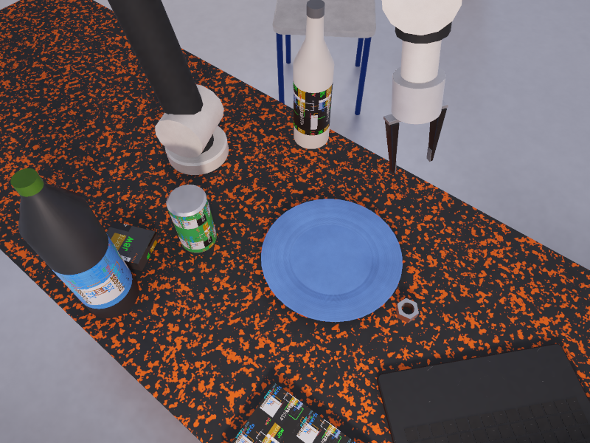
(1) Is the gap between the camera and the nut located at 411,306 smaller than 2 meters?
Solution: Yes
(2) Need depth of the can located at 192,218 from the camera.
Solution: 0.743 meters
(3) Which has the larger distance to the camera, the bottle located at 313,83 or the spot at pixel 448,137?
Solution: The spot at pixel 448,137
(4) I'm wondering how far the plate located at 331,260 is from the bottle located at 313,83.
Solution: 0.323 meters
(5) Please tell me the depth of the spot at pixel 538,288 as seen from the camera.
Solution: 0.792 meters
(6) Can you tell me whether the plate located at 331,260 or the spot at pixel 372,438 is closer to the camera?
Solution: The spot at pixel 372,438
